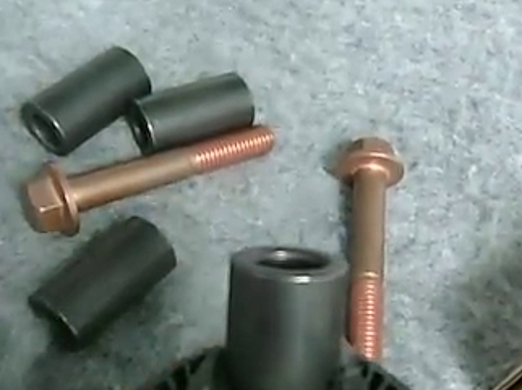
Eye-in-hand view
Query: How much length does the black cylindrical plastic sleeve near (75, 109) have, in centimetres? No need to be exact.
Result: about 4cm
